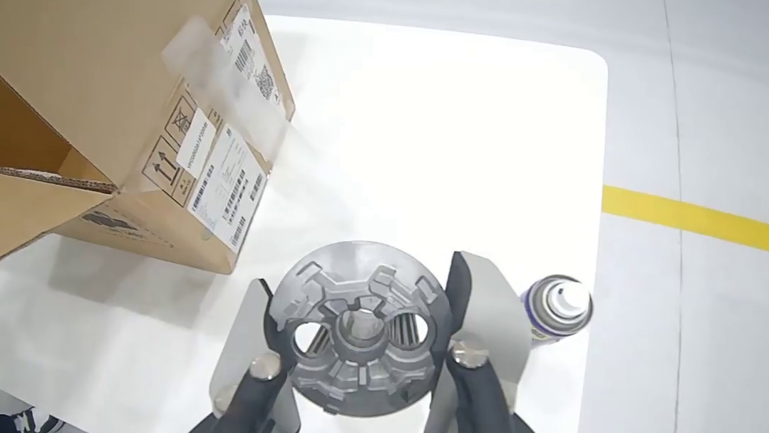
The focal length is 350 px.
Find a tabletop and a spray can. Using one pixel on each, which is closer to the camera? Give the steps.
Tabletop: pixel (428, 137), depth ≈ 39.5 cm
Spray can: pixel (556, 308), depth ≈ 23.2 cm
Comparison: 23.2 < 39.5
Closer to the camera: spray can
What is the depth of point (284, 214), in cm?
38.5
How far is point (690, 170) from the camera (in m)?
1.010
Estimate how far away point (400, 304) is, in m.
0.104
